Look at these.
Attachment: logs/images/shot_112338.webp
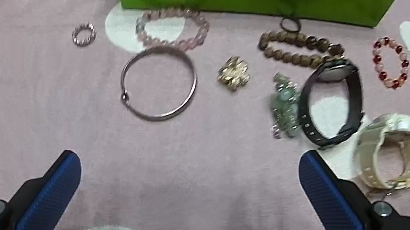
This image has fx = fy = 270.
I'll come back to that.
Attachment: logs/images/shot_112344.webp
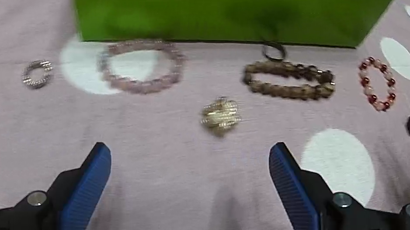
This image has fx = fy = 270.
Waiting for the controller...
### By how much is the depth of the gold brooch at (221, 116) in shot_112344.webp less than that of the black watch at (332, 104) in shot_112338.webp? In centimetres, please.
3.2 cm

